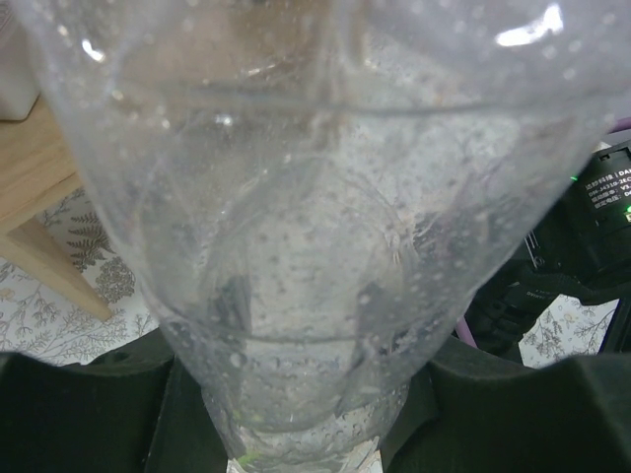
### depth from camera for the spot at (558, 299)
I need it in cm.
49.1 centimetres

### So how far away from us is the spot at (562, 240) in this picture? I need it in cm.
25.0 centimetres

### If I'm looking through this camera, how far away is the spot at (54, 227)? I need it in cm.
51.2 centimetres

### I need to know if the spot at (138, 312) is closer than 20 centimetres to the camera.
Nope

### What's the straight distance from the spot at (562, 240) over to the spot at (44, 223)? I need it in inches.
23.0 inches

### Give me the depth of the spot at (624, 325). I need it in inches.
18.8 inches

